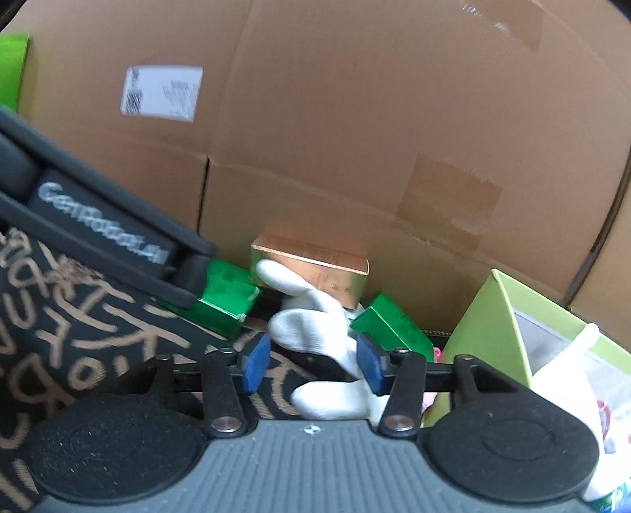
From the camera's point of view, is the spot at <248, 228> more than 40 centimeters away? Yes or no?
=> no
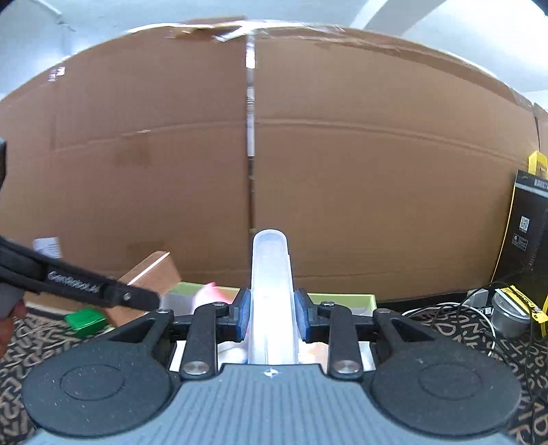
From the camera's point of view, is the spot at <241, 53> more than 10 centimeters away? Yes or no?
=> yes
